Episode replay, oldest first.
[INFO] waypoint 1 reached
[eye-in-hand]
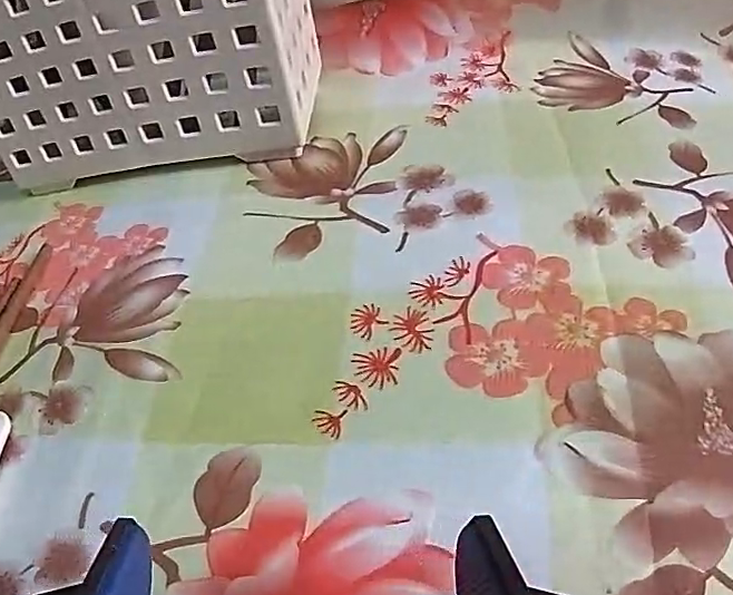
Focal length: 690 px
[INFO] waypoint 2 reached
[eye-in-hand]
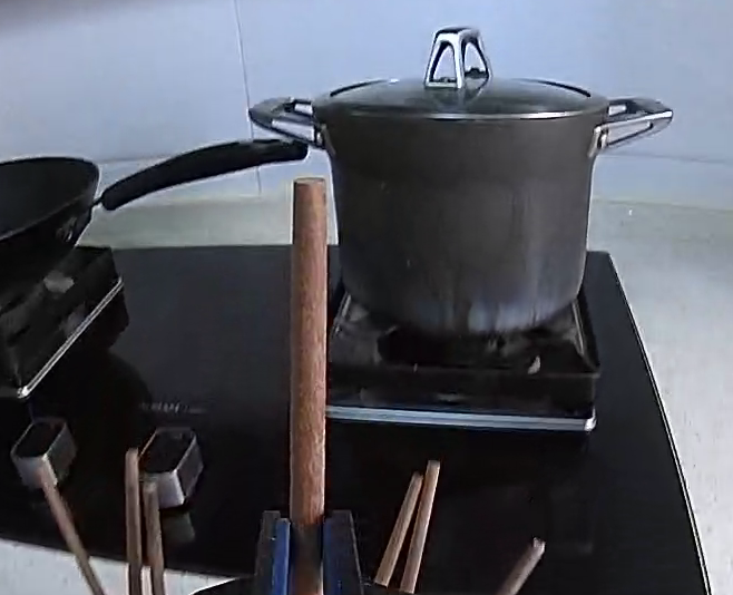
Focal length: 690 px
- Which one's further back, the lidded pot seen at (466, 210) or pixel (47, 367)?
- pixel (47, 367)
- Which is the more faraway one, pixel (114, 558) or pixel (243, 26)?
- pixel (243, 26)
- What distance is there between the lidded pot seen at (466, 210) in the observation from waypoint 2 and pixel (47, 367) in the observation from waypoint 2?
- about 39.6 centimeters
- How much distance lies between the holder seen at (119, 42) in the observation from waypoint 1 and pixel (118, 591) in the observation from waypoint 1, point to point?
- about 20.9 centimeters
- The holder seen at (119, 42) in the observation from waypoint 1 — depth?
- about 23.7 centimeters
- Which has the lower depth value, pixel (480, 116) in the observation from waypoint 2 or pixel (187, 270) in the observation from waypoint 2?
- pixel (480, 116) in the observation from waypoint 2
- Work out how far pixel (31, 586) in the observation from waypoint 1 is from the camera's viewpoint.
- about 15.9 centimeters
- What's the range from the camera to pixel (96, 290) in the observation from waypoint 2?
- about 65.7 centimeters
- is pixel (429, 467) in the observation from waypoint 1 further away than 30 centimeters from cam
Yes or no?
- no
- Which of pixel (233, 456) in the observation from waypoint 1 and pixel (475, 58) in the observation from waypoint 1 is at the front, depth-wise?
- pixel (233, 456) in the observation from waypoint 1
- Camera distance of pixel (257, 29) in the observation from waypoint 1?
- about 23.4 centimeters
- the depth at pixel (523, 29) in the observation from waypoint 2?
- about 69.6 centimeters
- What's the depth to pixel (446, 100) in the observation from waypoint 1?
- about 29.7 centimeters
